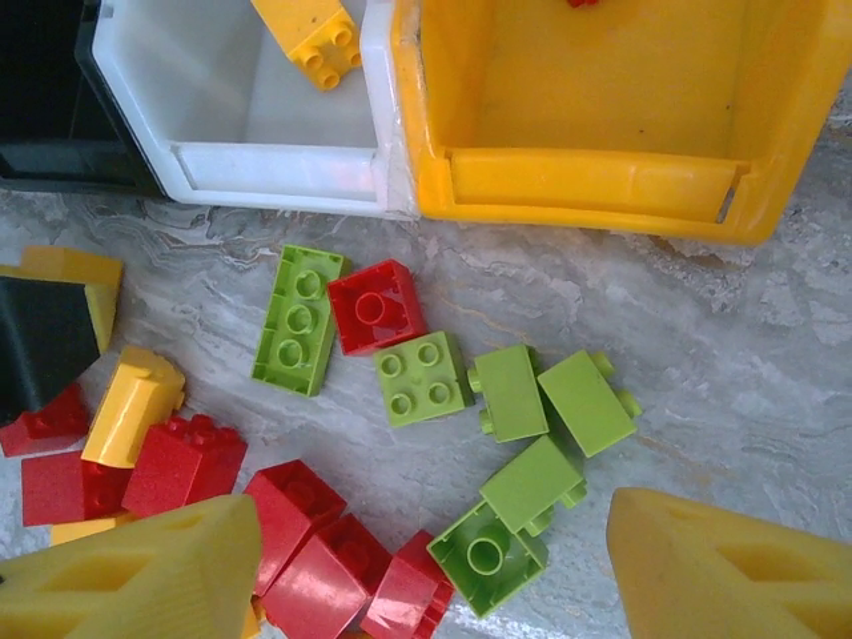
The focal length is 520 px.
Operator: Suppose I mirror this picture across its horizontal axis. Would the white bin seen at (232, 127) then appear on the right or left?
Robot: Left.
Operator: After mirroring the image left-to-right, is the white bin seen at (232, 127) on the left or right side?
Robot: Right.
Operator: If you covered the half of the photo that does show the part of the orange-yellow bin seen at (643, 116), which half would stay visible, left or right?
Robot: Left.
